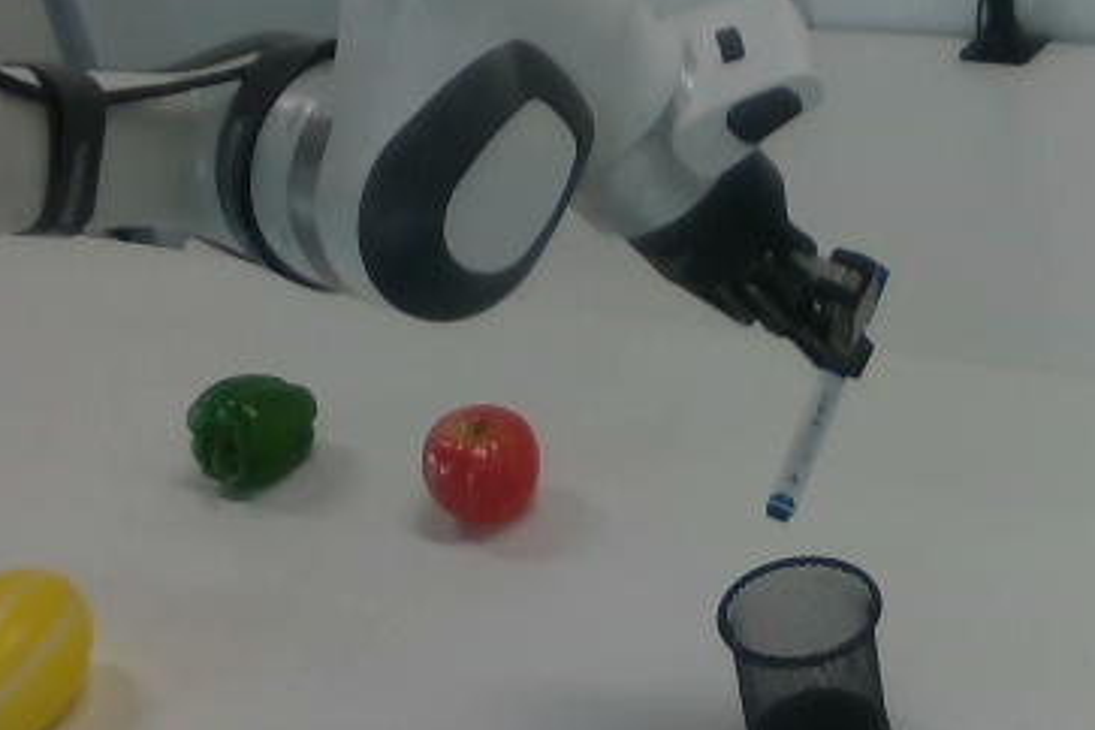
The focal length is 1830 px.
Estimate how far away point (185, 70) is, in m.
0.759
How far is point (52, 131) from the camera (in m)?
0.689
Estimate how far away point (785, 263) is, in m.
0.849
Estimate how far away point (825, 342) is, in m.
0.913
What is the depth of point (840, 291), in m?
0.849
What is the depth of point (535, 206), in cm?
71.1
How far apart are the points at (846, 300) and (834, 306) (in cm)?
1.3
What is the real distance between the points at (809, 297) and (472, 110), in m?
0.254
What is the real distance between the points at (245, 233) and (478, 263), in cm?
11.3
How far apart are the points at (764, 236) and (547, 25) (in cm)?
16.7
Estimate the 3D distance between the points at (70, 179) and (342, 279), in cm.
10.8
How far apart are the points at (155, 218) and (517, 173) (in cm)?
15.8
